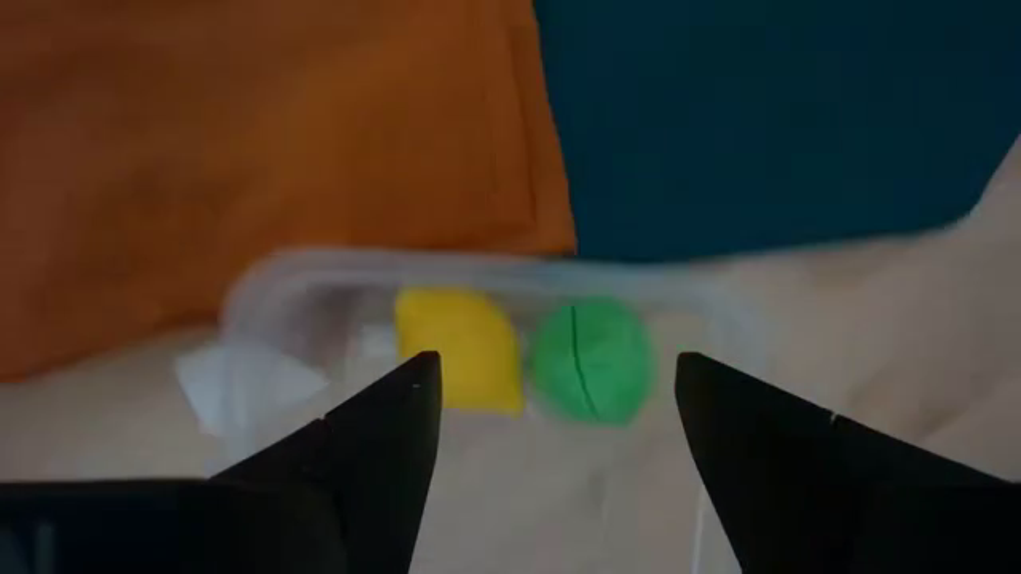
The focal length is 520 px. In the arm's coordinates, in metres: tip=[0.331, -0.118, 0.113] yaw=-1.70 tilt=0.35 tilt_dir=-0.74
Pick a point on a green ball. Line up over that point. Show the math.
Green ball: at (591, 359)
Where the gripper would land: (494, 329)
Gap right in the picture ~ 0.033 m
Gap up in the picture ~ -0.010 m
Picture right, in the arm's axes = (cos(yaw), sin(yaw)) = (cos(-1.70), sin(-1.70)) = (-0.129, -0.992)
Picture up, in the arm's axes = (-sin(yaw), cos(yaw)) = (0.992, -0.129)
Move = gap right * picture right + gap up * picture up = 0.033 * (-0.129, -0.992) + (-0.010) * (0.992, -0.129) = (-0.014, -0.031) m
Target = tip + move = (0.331, -0.118) + (-0.014, -0.031) = (0.317, -0.149) m
Length of the move = sqrt((-0.014)**2 + (-0.031)**2) = 0.034 m
Lined up to begin with (within 0.02 m)? 0.034 >= 0.02, so no
